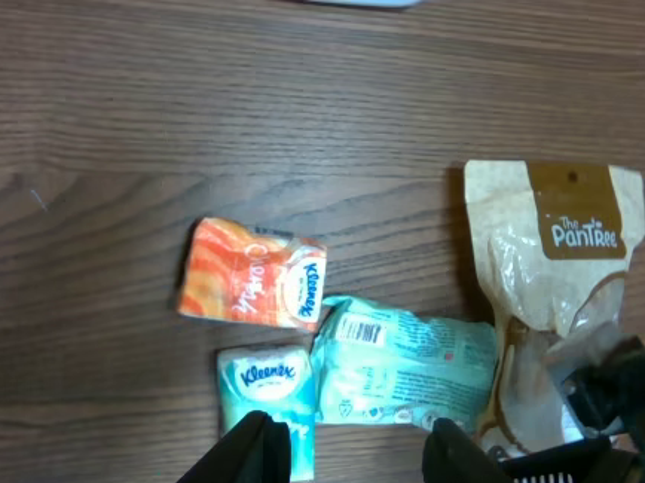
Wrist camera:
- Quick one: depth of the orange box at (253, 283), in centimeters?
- 25.7 centimeters.
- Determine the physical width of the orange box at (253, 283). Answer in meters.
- 0.051 meters.
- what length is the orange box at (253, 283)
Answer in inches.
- 2.9 inches.
